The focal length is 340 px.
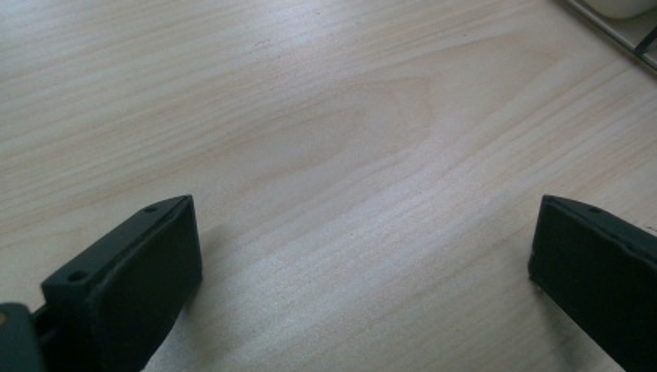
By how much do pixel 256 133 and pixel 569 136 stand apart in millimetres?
110

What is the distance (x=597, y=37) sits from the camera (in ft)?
0.47

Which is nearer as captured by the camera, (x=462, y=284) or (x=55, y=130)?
(x=462, y=284)

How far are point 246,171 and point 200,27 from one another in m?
0.07

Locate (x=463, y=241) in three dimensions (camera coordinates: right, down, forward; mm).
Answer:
(40, 17, 101)

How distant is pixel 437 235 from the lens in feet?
0.34

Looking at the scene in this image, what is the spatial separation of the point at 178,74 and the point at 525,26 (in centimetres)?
14.5

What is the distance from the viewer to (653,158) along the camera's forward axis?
11.5 centimetres

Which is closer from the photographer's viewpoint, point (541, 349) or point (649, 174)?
point (541, 349)

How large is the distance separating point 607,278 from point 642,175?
69 millimetres

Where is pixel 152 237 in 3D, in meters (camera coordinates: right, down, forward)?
(-0.035, 0.010, 0.067)

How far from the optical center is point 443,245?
101 millimetres

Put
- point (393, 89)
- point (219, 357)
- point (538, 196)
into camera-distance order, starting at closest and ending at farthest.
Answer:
point (219, 357)
point (538, 196)
point (393, 89)

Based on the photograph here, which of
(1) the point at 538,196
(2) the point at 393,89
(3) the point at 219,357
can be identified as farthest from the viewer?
(2) the point at 393,89

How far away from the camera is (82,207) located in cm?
10.6

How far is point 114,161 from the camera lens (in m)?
0.11

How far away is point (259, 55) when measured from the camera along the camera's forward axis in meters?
0.14

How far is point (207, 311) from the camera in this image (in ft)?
0.30

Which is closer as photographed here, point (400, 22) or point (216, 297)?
point (216, 297)

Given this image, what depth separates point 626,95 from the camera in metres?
0.13

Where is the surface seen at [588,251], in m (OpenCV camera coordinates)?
(0.055, 0.014, 0.071)
